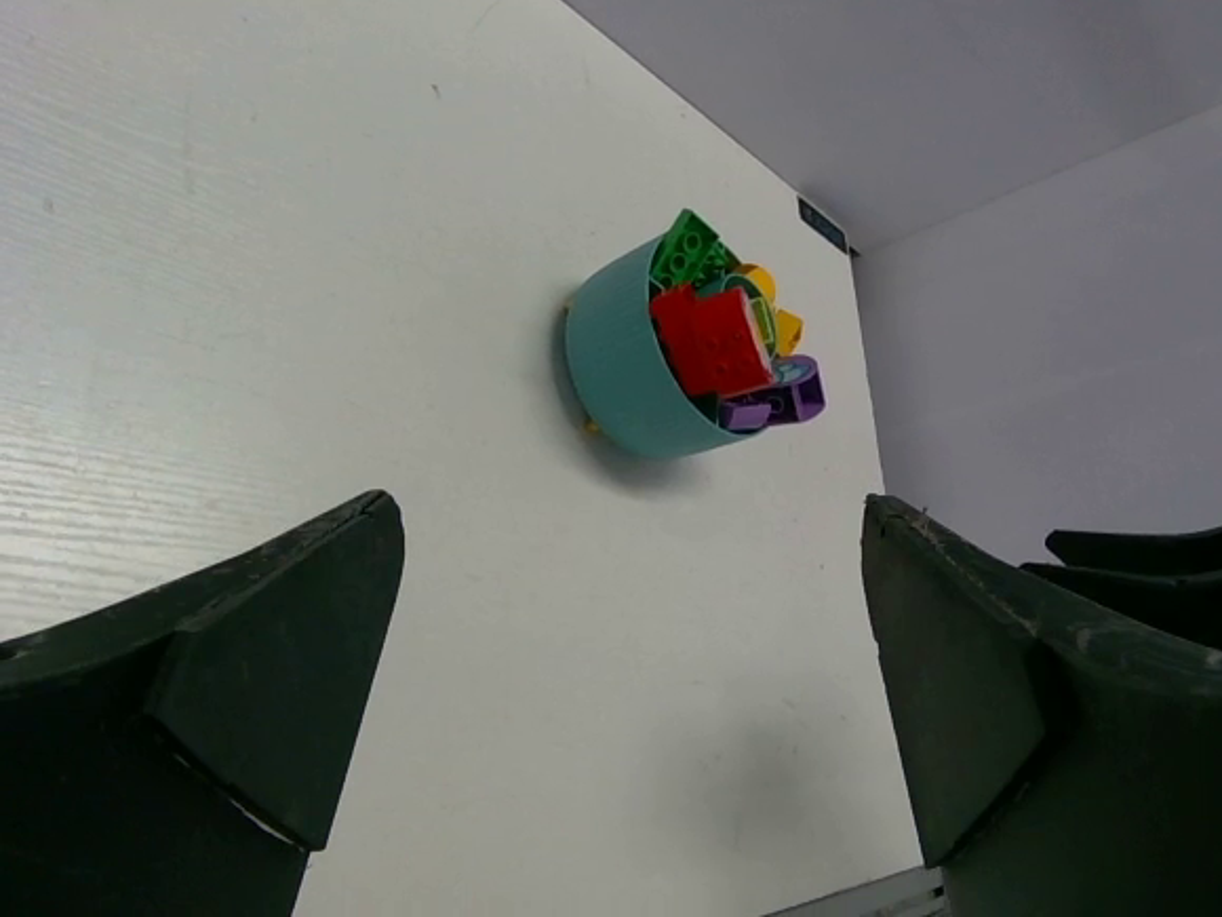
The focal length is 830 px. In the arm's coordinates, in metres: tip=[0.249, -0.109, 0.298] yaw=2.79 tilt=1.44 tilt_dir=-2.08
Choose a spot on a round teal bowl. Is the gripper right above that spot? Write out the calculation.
Round teal bowl: pixel (616, 374)
Going straight down, the gripper lands at: (71, 684)
Error right in the picture ≈ 0.221 m
Error up in the picture ≈ 0.214 m
Picture right, in the arm's axes = (cos(yaw), sin(yaw)) = (cos(2.79), sin(2.79)) = (-0.939, 0.344)
Picture up, in the arm's axes = (-sin(yaw), cos(yaw)) = (-0.344, -0.939)
Move = error right × picture right + error up × picture up = 0.221 × (-0.939, 0.344) + 0.214 × (-0.344, -0.939) = (-0.281, -0.125) m
Goal = tip + move = (0.249, -0.109) + (-0.281, -0.125) = (-0.032, -0.234) m
Distance to move = √((-0.281)² + (-0.125)²) = 0.308 m
Lined up (within 0.02 m)? 0.308 ≥ 0.02, so no
